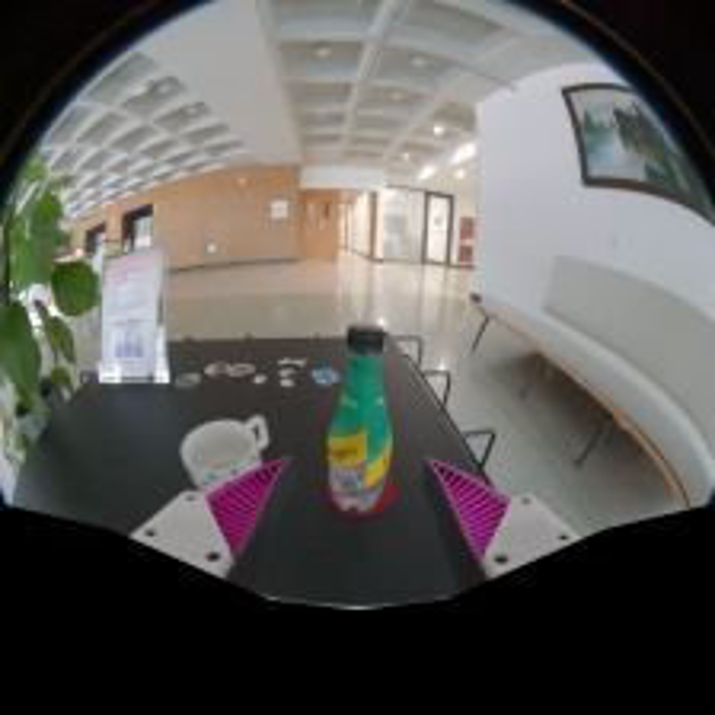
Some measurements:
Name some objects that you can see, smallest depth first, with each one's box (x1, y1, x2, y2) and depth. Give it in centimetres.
1. green bottle: [329, 322, 393, 517]; 23.4 cm
2. white mug: [179, 415, 268, 495]; 29.6 cm
3. red coaster: [322, 476, 396, 517]; 31.1 cm
4. clear acrylic sign holder: [99, 239, 169, 383]; 47.9 cm
5. small sticker: [176, 373, 201, 389]; 53.2 cm
6. small sticker: [204, 361, 230, 377]; 60.0 cm
7. small sticker: [313, 367, 342, 386]; 60.0 cm
8. wooden door: [300, 192, 342, 262]; 675.5 cm

